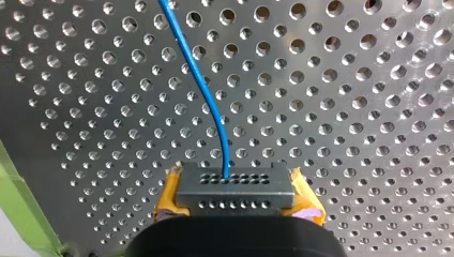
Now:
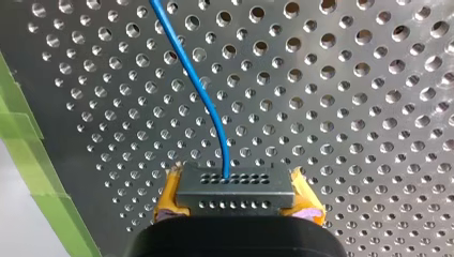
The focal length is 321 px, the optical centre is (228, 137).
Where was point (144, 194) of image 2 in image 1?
[133, 194]
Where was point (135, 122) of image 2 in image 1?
[127, 120]
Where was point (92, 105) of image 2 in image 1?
[81, 101]
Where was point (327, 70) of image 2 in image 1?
[329, 73]
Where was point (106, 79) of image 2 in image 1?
[98, 75]
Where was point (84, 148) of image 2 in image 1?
[71, 145]
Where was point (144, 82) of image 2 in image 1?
[139, 79]
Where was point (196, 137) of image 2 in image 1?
[191, 137]
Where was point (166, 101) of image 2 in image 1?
[162, 99]
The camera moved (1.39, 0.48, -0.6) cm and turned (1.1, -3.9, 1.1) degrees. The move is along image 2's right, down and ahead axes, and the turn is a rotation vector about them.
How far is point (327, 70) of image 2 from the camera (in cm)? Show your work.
In image 1: (329, 73)
Lens distortion: small
With the camera's turn undone = (329, 73) rotated by (-1.1, 3.9, -1.1) degrees = (352, 76)
Parallax in x = 352 − 327 = 25 px
Pixels from centre = 352 − 228 = 124 px
Depth = (focal length × move right − pixels from centre × move ahead) ÷ parallax = (321 × 1.39 − 124 × (-0.6)) ÷ 25 = (446.19 − (-74.4)) ÷ 25 = 520.59 ÷ 25 = 20.8 cm
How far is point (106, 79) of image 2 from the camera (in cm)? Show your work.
In image 1: (98, 75)
Lens distortion: small
With the camera's turn undone = (98, 75) rotated by (-1.1, 3.9, -1.1) degrees = (122, 85)
Parallax in x = 122 − 106 = 16 px
Pixels from centre = 122 − 228 = -106 px
Depth = (focal length × move right − pixels from centre × move ahead) ÷ parallax = (321 × 1.39 − (-106) × (-0.6)) ÷ 16 = (446.19 − 63.6) ÷ 16 = 382.59 ÷ 16 = 23.9 cm
